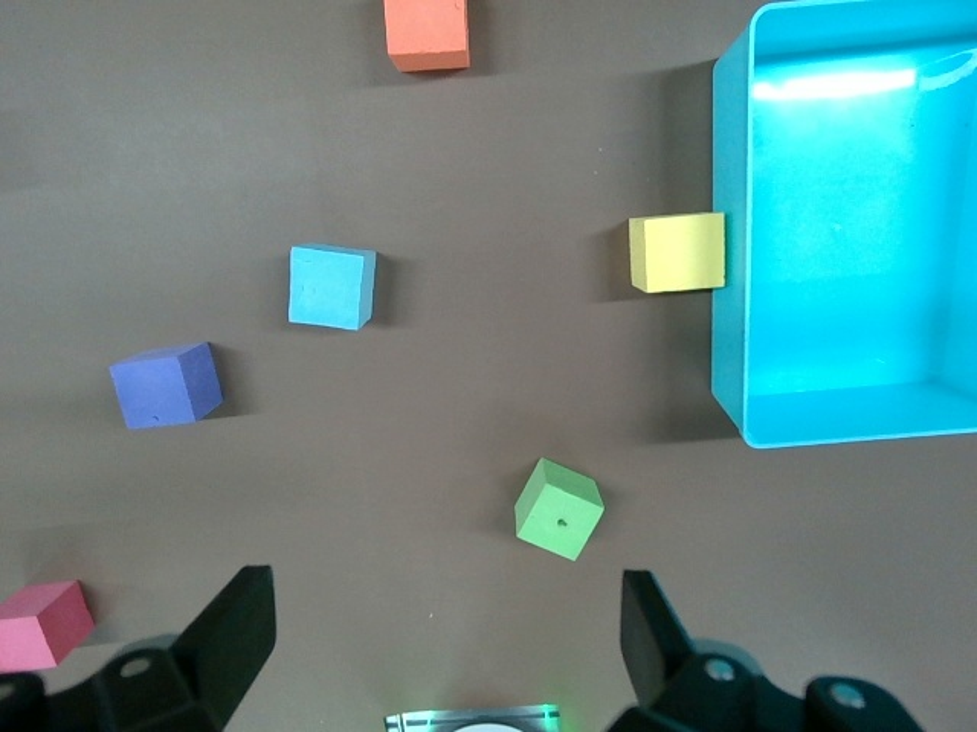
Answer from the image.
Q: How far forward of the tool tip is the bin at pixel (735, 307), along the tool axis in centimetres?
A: 32.1
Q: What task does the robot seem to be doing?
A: It seems to be picking up coloured blocks, probably to put them in the container.
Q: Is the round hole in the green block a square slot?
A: No, the hole in the green block is small and round.
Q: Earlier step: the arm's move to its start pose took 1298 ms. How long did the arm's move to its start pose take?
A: 1298 ms
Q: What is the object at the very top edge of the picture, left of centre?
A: It is an orange block, partly cut off by the edge of the picture.
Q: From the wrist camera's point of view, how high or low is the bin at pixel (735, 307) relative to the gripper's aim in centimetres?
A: up by 7.2
